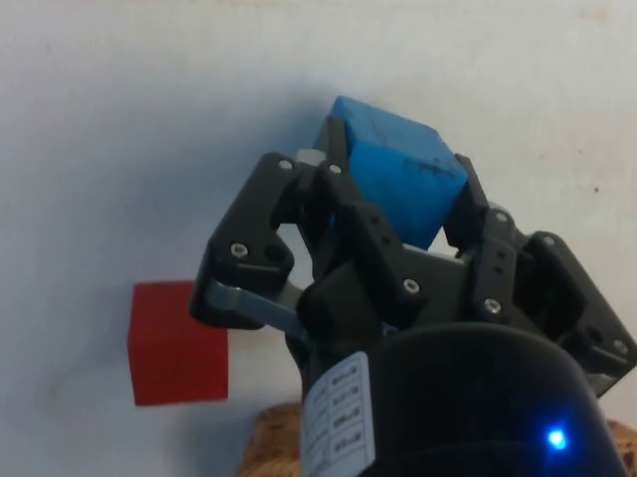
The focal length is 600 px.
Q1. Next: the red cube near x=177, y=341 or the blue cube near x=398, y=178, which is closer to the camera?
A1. The blue cube

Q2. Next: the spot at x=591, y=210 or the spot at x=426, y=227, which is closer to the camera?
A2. The spot at x=426, y=227

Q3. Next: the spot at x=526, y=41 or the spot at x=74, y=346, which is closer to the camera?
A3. The spot at x=526, y=41

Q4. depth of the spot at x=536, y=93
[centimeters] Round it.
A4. 32 cm

